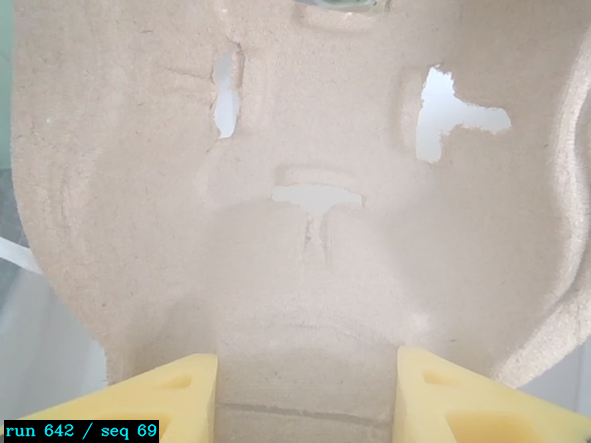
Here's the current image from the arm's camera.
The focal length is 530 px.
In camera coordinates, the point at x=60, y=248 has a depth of 0.088 m.
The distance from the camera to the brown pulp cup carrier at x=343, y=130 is 0.113 m.
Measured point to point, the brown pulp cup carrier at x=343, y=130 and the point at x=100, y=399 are 0.070 m apart.
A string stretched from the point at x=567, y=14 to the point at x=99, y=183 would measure 0.085 m.
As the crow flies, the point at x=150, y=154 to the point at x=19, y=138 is 0.024 m.
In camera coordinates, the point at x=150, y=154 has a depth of 0.100 m.
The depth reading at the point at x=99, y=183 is 0.091 m.
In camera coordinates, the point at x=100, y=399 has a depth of 0.074 m.
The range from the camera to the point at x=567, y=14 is 0.085 m.
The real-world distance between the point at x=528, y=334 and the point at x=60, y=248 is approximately 0.080 m.
